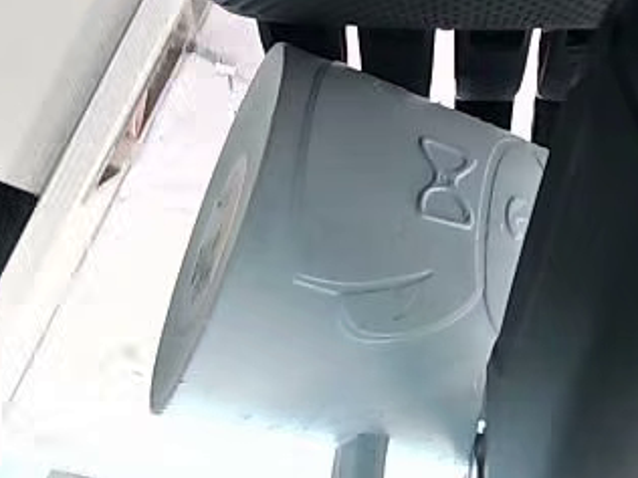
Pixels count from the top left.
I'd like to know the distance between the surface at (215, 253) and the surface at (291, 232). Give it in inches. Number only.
0.6

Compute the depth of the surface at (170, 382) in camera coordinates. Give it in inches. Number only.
3.9

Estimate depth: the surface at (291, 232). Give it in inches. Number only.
3.7

